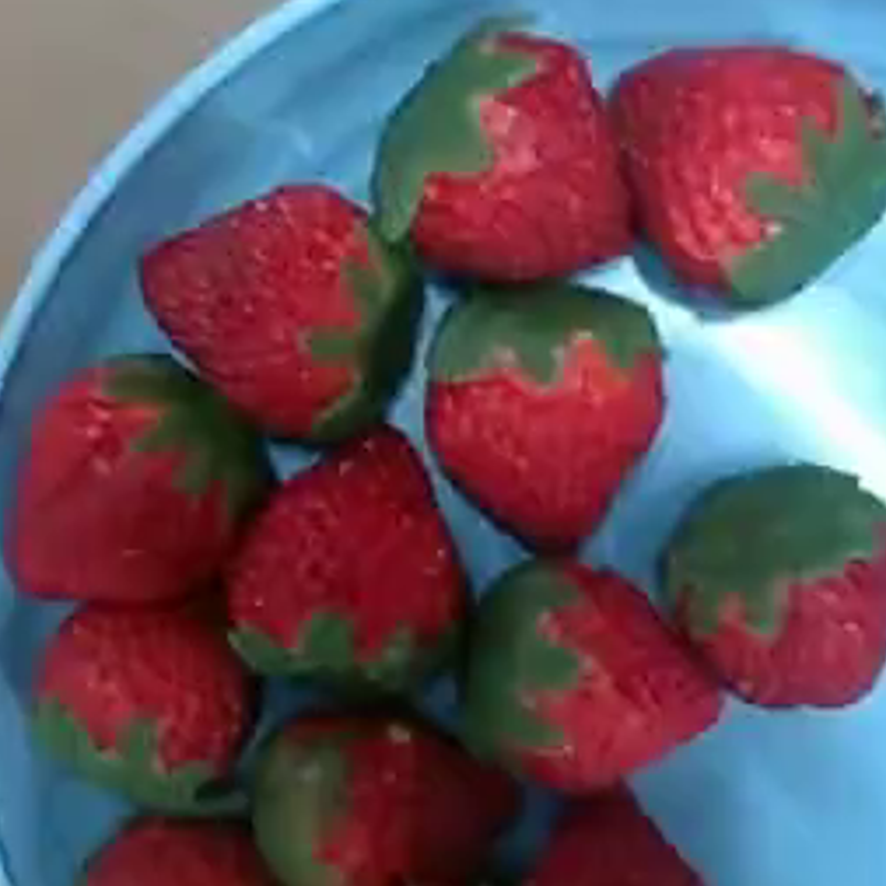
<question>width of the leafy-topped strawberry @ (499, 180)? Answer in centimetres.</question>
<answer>2.9 cm</answer>
